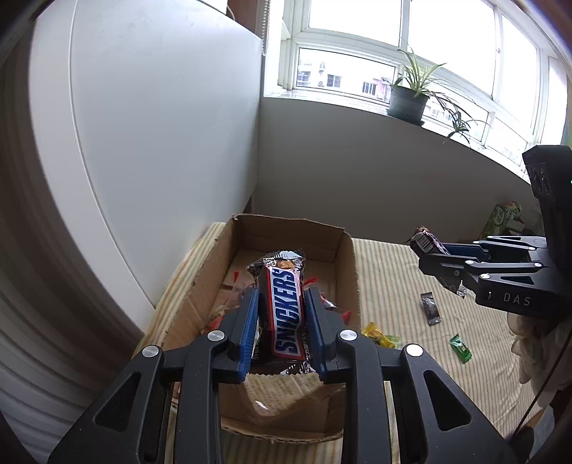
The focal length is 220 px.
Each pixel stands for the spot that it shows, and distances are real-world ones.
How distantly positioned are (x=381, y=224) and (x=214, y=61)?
79.4 centimetres

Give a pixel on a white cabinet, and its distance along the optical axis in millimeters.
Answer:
(143, 143), 175 millimeters

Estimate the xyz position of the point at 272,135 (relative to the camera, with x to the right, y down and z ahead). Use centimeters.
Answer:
(-2.9, -33.3, 66.6)

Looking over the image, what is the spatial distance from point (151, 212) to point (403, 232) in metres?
0.902

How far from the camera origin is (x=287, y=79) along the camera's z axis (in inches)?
42.58

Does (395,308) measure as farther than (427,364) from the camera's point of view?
Yes

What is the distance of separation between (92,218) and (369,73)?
1545mm

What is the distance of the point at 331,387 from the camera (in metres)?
0.132

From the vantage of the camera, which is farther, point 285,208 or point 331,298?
point 285,208

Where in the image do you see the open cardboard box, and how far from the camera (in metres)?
(352, 264), 0.250 metres

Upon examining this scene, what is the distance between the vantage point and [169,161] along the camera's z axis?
0.233 metres

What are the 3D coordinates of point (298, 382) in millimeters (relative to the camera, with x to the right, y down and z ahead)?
(12, 108, 137)

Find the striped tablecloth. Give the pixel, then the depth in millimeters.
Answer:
(393,278), 310 millimeters

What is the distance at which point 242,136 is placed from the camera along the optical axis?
0.512m

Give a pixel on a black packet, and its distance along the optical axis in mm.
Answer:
(430, 309), 256 mm

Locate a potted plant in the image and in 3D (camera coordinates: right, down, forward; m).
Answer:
(409,96), at (0.410, -0.450, 0.510)

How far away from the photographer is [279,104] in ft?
1.963

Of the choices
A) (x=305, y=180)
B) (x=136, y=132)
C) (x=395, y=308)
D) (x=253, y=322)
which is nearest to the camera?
(x=253, y=322)

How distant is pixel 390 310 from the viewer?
267 mm

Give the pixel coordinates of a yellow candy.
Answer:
(374,334)

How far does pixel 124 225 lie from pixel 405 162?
79.4cm

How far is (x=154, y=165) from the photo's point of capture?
20.4 cm

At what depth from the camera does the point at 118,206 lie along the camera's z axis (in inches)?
6.22
